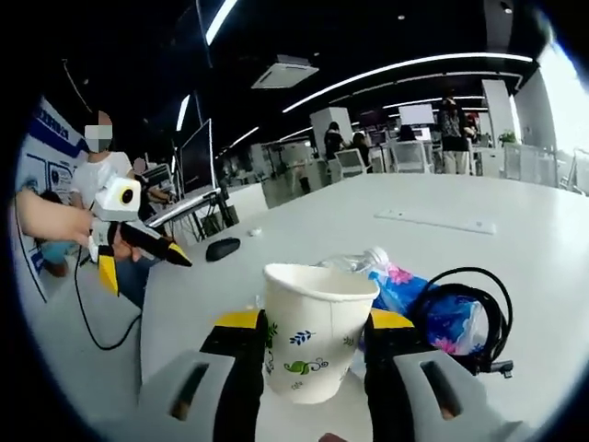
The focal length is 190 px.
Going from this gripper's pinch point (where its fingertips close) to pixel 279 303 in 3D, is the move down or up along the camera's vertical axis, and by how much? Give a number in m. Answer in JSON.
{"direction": "up", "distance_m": 0.019}

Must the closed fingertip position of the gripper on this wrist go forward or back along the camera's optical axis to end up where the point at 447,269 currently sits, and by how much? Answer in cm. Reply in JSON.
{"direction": "forward", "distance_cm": 9.4}

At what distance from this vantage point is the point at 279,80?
2.700m

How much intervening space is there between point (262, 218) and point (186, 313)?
464 mm

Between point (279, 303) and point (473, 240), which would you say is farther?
point (473, 240)

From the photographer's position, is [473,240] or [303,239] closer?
[473,240]

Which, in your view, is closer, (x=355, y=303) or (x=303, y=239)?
(x=355, y=303)

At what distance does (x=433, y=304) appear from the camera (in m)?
0.140

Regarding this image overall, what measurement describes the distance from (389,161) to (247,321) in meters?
3.760

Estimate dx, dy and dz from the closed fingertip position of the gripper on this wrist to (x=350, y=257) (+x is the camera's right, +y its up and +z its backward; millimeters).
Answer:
(35, 19, -91)

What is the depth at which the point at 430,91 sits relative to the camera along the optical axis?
3.449 meters

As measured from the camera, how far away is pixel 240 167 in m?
4.908

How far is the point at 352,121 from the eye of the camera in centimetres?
502.1

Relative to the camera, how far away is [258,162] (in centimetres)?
509.5

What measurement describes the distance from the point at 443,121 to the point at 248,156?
469.8 centimetres

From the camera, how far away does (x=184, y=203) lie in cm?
47.5

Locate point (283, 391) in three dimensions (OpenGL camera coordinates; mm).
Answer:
(-15, -99, -84)

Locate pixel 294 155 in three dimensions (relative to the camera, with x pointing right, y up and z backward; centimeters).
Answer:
(-43.0, 194.4, -506.6)

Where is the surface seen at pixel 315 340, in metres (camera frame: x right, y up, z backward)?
(0.003, -0.053, -0.079)

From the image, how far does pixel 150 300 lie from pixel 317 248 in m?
0.397

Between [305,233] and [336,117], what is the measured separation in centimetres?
533.9

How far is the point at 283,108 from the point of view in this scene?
15.221 ft

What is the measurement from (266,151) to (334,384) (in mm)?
5627

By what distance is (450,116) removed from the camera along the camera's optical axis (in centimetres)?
165.1

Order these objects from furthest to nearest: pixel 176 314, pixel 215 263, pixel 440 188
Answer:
pixel 440 188 > pixel 215 263 > pixel 176 314

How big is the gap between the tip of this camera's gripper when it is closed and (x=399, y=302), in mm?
90

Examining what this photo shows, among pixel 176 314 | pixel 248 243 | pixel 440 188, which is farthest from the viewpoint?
pixel 440 188
